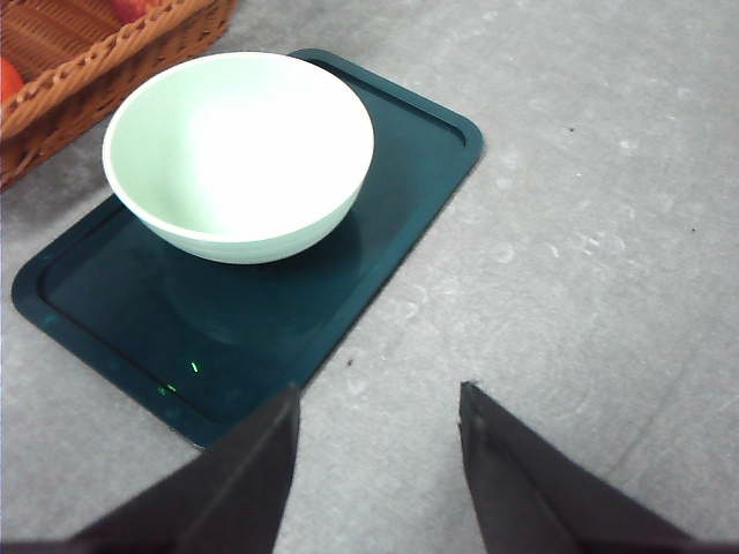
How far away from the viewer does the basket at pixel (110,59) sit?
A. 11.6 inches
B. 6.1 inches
A
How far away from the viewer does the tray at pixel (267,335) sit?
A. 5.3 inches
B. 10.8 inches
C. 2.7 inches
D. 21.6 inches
B
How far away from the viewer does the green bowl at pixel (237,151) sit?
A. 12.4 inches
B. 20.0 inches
A
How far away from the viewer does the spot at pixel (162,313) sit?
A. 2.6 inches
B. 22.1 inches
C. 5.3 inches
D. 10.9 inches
D
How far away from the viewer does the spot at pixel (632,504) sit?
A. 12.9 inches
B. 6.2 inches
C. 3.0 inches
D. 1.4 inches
C
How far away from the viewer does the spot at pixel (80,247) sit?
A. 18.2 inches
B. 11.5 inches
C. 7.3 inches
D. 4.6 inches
B
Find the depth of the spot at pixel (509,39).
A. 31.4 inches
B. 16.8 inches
B
